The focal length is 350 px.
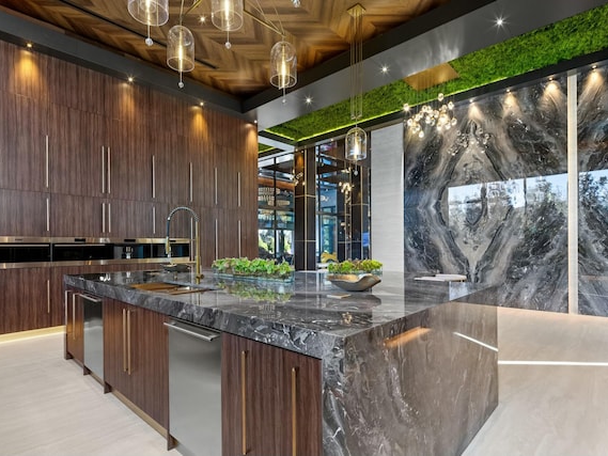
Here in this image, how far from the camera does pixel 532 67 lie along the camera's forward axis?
563cm

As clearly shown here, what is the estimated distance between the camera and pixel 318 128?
8220 millimetres

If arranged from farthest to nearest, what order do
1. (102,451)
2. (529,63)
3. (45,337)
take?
(529,63)
(45,337)
(102,451)

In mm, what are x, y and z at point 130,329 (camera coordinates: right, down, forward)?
(-1050, 615, 2088)

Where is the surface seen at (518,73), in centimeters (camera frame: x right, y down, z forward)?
(353, -255, 581)

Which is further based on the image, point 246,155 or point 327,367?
point 246,155

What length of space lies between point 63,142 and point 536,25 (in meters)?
5.74

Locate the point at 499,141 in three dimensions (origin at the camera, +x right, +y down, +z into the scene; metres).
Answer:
(3.52, -1.56, 6.36)

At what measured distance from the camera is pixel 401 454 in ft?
4.18

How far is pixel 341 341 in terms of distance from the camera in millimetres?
1022

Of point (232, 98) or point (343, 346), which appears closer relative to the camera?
point (343, 346)

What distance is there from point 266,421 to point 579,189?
6.42 m

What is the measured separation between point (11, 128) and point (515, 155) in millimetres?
7459

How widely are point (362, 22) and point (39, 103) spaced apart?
405cm

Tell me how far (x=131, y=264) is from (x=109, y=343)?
2.91 m

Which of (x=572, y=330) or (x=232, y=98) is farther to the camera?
(x=232, y=98)

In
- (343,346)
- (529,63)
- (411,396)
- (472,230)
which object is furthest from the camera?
(472,230)

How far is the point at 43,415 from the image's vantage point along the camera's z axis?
219 centimetres

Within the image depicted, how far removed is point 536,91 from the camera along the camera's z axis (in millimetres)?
5954

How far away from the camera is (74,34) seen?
4.38 m

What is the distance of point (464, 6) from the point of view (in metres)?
3.70

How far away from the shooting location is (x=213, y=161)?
6.16 meters

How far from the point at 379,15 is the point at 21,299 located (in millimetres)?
5354
